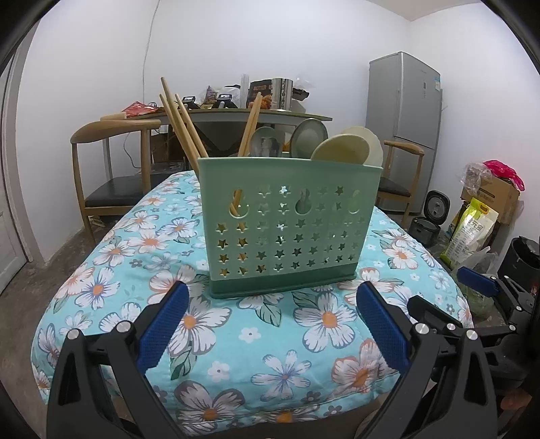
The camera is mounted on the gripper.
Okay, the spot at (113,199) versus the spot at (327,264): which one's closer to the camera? the spot at (327,264)
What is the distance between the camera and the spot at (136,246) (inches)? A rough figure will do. 10 inches
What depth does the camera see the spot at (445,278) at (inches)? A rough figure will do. 9 inches
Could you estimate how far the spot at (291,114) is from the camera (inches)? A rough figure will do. 30 inches
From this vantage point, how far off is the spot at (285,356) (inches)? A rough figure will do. 6 inches
